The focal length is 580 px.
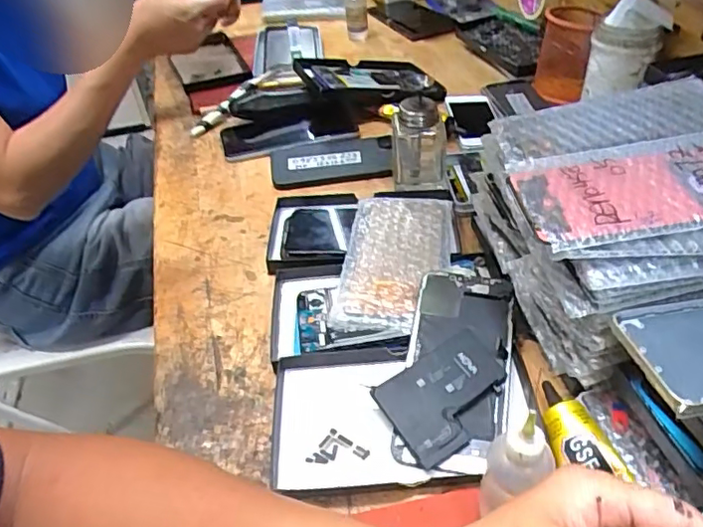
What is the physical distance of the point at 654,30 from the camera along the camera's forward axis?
1.913 feet

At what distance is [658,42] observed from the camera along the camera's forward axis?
1.944 feet

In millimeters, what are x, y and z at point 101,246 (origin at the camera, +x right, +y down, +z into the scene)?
(-338, -24, 815)

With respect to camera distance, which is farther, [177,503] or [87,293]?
[87,293]

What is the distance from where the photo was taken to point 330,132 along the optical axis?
2.290 feet

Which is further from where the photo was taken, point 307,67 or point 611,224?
point 307,67

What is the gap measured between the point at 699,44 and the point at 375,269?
0.374 metres

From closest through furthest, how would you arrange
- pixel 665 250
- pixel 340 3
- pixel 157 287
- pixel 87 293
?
pixel 665 250
pixel 157 287
pixel 87 293
pixel 340 3

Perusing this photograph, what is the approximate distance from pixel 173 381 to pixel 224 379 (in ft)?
0.125

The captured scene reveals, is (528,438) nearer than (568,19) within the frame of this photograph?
Yes

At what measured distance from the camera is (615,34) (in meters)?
0.598

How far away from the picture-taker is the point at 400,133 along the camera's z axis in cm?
56.3

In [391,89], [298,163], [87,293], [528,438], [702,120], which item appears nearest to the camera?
[528,438]

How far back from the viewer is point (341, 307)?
1.500 ft

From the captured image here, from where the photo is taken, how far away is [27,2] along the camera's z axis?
3.560 feet

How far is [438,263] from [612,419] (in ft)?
0.602

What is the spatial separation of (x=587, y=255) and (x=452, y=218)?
238mm

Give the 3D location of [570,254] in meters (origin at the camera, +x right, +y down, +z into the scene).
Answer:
(0.128, -0.006, 0.331)

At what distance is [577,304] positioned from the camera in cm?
34.3

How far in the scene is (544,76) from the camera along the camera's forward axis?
2.501 ft

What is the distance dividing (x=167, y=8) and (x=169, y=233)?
25.0cm

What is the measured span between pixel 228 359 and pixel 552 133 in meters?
0.302

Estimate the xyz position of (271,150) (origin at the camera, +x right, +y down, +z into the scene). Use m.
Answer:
(-0.089, -0.128, 0.664)
